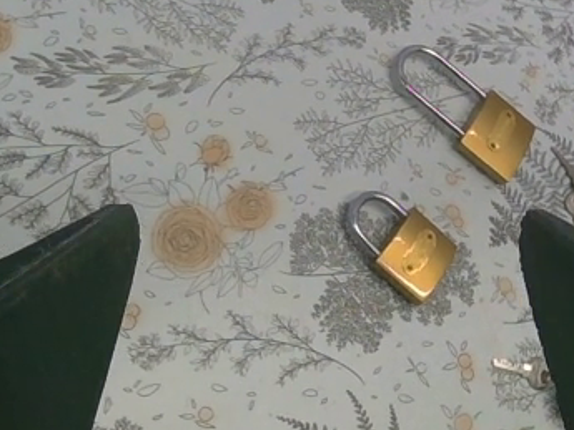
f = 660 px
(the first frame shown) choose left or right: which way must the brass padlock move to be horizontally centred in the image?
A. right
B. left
B
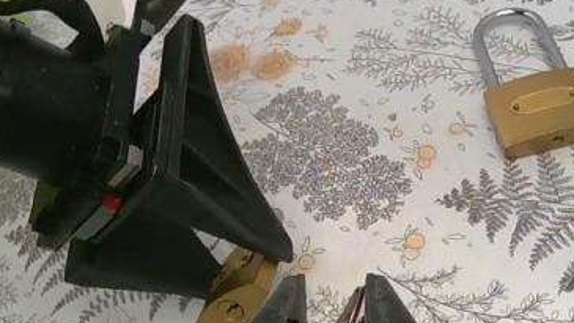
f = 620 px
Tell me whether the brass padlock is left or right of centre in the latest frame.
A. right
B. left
A
